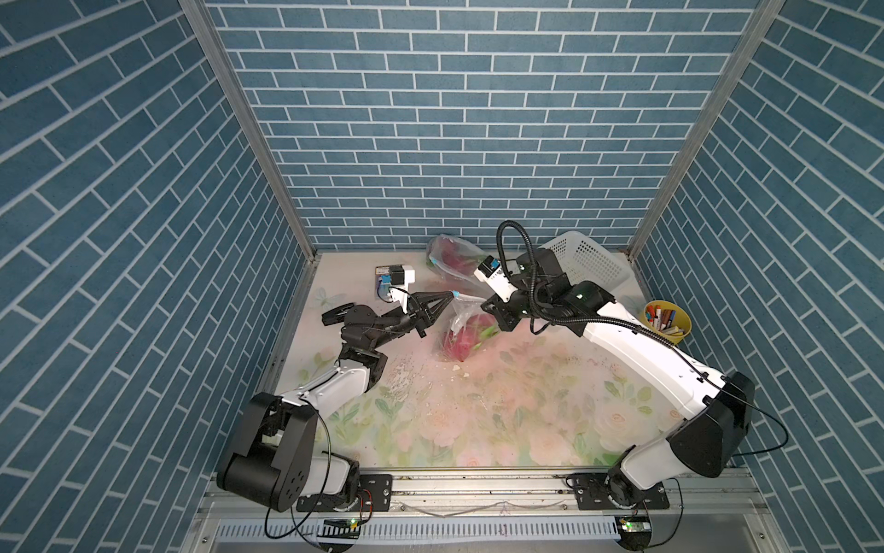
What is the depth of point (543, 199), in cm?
110.7
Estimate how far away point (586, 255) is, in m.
1.151
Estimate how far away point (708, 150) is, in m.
0.908
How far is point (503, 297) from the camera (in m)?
0.673
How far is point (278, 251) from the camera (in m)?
1.062
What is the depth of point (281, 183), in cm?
103.2
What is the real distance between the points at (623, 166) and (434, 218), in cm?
60.7
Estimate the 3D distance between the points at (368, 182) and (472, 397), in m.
0.708
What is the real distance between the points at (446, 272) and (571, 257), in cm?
48.9
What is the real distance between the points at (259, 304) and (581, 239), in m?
1.018
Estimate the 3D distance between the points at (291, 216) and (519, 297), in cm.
86.0
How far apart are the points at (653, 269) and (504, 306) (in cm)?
76.4
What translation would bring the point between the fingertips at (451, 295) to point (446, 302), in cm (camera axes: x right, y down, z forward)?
-1.1, 1.7, -0.5
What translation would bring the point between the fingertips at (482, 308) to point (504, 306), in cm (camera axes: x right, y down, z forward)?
3.6, -1.0, -9.6
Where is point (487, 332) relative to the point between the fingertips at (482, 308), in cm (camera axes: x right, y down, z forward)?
1.8, 6.9, 8.8
